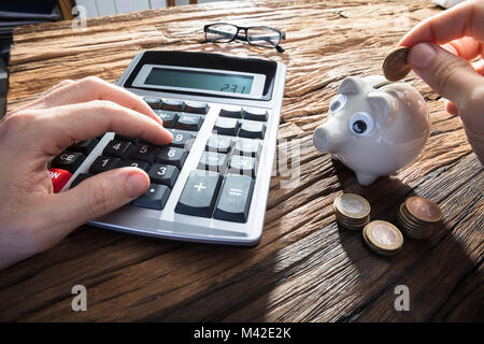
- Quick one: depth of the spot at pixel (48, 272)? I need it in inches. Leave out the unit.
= 9.7
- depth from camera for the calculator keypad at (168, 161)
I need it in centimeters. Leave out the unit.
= 29.3
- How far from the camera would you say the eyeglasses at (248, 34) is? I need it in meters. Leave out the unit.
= 0.540
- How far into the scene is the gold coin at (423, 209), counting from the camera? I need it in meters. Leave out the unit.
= 0.277
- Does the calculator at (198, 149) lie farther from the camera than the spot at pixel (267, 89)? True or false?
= False.
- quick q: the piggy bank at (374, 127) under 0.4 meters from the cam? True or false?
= True.
